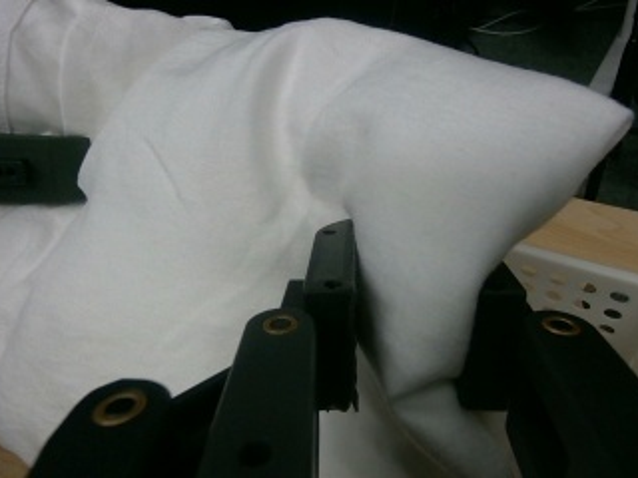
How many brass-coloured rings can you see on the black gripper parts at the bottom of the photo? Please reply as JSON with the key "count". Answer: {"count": 3}
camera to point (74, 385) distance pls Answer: Approximately 14.1 centimeters
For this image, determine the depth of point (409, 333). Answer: Approximately 8.2 centimeters
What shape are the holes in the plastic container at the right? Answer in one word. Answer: Round
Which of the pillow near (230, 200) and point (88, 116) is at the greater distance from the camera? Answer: Point (88, 116)
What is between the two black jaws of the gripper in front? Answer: A fold of the white fabric is between the two black jaws.
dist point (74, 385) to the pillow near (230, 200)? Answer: Approximately 7.7 centimeters
